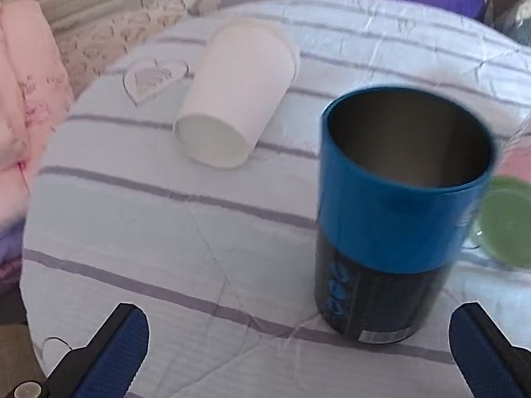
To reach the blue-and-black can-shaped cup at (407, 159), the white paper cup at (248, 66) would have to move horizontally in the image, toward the right.
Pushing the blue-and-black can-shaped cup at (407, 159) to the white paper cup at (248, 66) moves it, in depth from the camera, farther
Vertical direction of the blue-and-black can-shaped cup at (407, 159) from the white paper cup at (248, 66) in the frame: down
